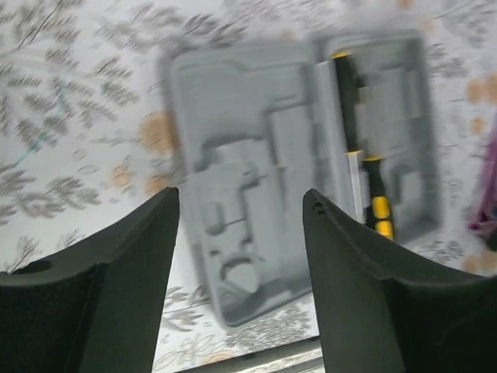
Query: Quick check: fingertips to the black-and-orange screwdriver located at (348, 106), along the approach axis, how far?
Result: ~5.7 in
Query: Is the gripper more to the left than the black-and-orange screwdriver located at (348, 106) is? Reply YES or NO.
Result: YES
